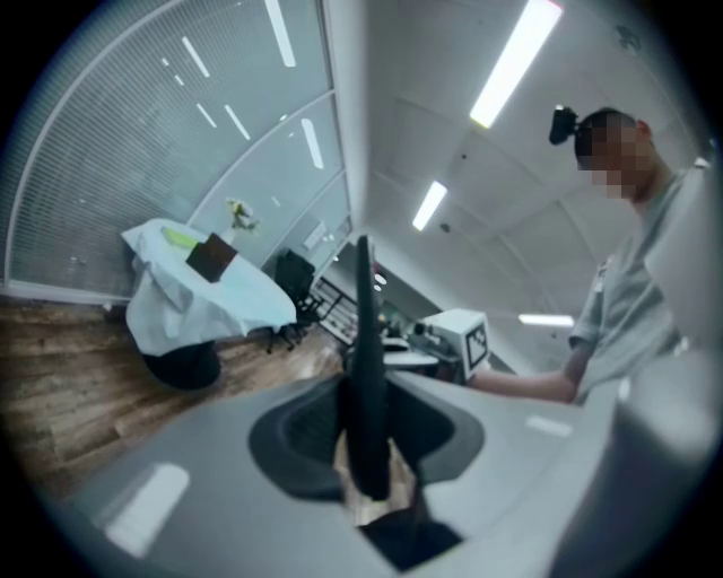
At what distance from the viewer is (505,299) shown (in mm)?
3502

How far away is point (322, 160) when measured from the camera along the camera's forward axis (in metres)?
1.665

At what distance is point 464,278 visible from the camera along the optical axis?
3.928 metres

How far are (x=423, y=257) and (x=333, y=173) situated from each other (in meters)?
3.026

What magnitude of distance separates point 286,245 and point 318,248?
0.986 metres

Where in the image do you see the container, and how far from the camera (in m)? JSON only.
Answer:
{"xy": [212, 257], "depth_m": 0.552}

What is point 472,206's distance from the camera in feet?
8.520

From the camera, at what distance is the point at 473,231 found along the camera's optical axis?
301.5 centimetres

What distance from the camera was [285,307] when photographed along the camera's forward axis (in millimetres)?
987

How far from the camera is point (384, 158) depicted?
9.013ft

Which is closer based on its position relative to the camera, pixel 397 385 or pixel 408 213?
pixel 397 385

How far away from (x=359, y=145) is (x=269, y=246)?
1.820 m

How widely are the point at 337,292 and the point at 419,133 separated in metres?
3.760

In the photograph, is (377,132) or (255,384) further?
(377,132)

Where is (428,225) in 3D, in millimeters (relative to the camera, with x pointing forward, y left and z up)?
(3504, -1457, 1410)

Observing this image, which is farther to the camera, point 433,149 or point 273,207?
point 433,149

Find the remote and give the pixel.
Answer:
(365, 371)

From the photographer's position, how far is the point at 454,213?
117.34 inches

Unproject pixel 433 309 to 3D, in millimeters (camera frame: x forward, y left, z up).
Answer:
(4418, -1914, -579)
